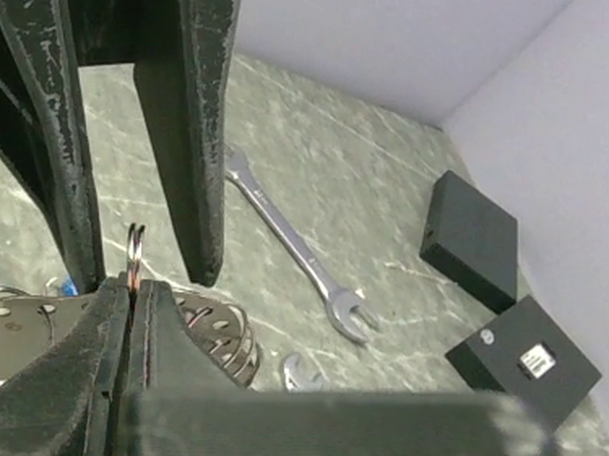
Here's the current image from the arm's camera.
Operator: For this image, is the camera closer to the surface at column 320, row 346 or not, when compared with the surface at column 494, row 65?
Options: No | Yes
Robot: Yes
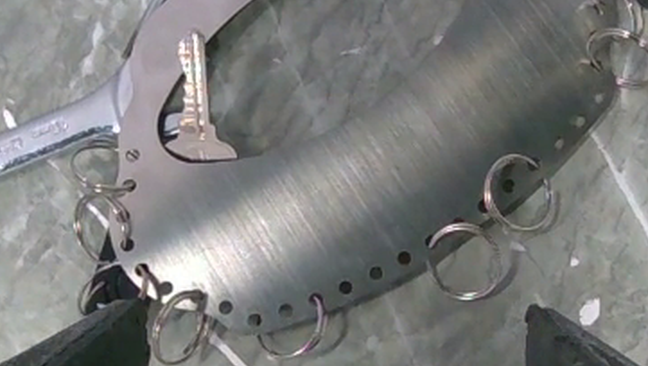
Operator: For this image, is the camera closer to the surface at column 347, row 259 or not, when compared with the surface at column 551, row 352?
Options: No | Yes
Robot: No
